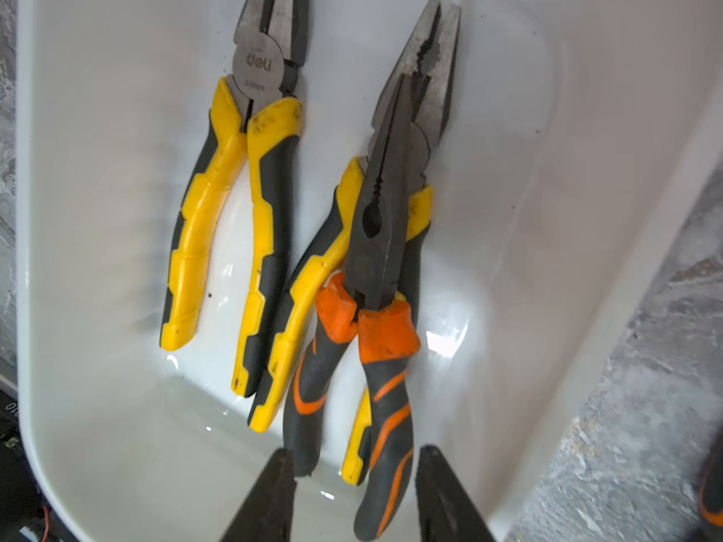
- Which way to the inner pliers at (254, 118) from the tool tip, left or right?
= left
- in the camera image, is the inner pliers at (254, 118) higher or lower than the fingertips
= higher
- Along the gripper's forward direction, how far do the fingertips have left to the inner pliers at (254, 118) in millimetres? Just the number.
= 82
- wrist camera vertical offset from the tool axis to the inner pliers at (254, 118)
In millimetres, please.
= up: 67
